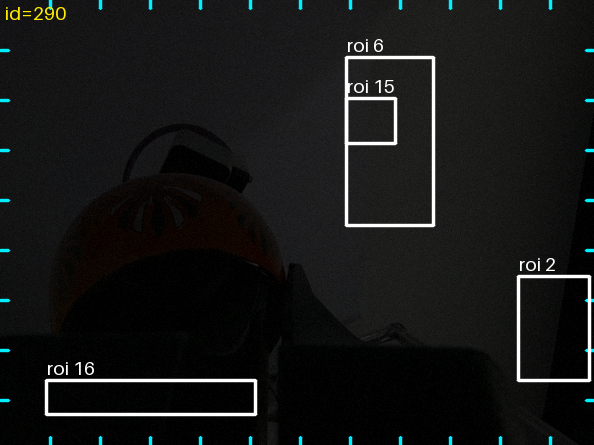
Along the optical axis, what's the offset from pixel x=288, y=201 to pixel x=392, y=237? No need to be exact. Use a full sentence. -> Along the depth axis, pixel x=392, y=237 lies beyond pixel x=288, y=201 by 20 cm.
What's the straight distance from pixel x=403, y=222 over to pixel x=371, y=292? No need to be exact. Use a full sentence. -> Measured in 3D, the distance from pixel x=403, y=222 to pixel x=371, y=292 is 22 cm.
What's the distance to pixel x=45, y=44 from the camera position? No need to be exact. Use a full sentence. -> Measured from the camera, pixel x=45, y=44 is 58 cm away.
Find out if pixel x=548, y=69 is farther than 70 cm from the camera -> yes
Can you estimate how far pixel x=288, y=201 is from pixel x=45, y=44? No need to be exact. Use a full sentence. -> Measured point to point, pixel x=45, y=44 and pixel x=288, y=201 are 53 cm apart.
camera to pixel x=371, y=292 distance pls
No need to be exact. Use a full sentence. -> The depth of pixel x=371, y=292 is 106 cm.
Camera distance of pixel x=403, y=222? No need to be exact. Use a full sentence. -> Pixel x=403, y=222 appears at a camera distance of 106 cm.
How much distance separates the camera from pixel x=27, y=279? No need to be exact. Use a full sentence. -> Pixel x=27, y=279 appears at a camera distance of 65 cm.
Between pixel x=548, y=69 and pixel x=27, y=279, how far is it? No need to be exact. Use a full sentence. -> Going straight from pixel x=27, y=279 to pixel x=548, y=69 covers 153 cm.
